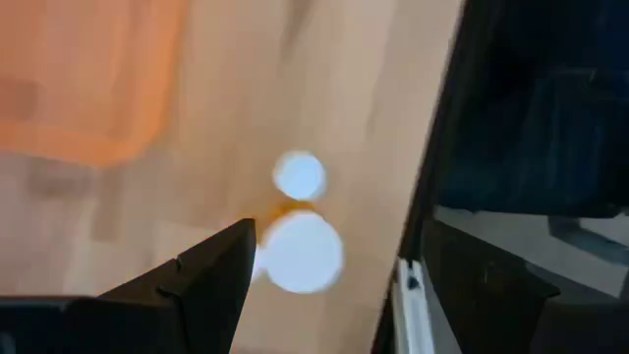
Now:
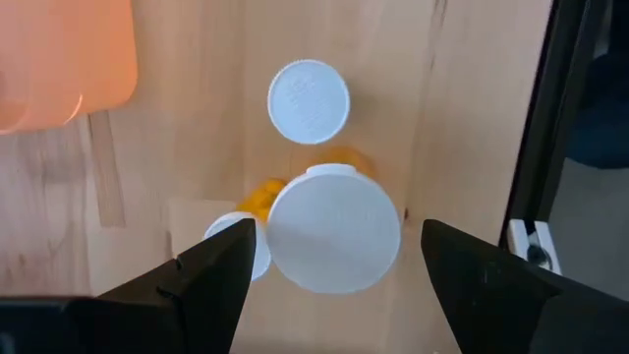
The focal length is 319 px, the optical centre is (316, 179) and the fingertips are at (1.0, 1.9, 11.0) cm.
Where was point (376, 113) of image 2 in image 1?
[335, 186]
